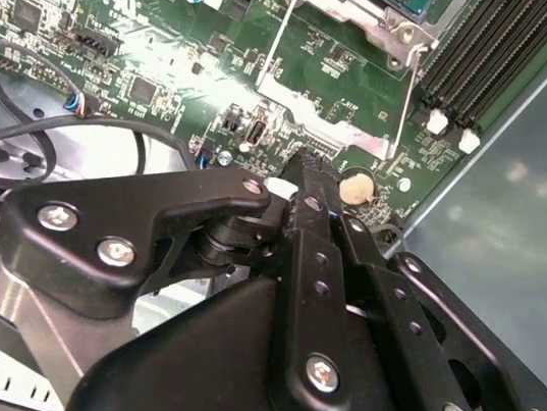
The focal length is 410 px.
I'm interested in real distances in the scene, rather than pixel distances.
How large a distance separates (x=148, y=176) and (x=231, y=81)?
11.7 centimetres

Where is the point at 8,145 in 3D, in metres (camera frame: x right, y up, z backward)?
(-0.155, 0.035, -0.237)

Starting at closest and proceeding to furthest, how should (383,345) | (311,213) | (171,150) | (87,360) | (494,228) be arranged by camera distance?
(87,360) → (383,345) → (311,213) → (494,228) → (171,150)

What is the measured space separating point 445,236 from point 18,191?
19.0cm

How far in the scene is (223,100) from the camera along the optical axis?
20.2 centimetres

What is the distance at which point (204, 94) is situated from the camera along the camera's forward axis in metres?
0.201

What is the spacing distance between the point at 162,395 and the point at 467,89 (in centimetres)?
19.3

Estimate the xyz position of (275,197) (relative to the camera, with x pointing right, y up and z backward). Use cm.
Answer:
(0.1, 0.3, -12.7)

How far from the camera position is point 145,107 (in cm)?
20.6

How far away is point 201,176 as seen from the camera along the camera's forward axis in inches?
4.17

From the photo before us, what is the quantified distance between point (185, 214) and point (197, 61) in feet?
0.406

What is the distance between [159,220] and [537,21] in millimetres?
189

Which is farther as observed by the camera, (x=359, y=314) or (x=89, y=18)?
(x=89, y=18)

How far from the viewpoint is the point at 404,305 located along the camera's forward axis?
0.296 feet

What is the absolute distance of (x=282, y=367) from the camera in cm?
6.2

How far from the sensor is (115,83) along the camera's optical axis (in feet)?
0.653

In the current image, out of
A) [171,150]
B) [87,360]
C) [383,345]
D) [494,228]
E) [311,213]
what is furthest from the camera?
[171,150]

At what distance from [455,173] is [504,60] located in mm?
60

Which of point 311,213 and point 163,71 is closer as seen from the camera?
point 311,213

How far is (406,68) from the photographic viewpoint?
0.191 meters

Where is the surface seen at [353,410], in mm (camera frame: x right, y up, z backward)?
(13, -34, -67)

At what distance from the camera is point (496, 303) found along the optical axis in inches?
6.30

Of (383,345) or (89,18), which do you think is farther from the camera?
(89,18)
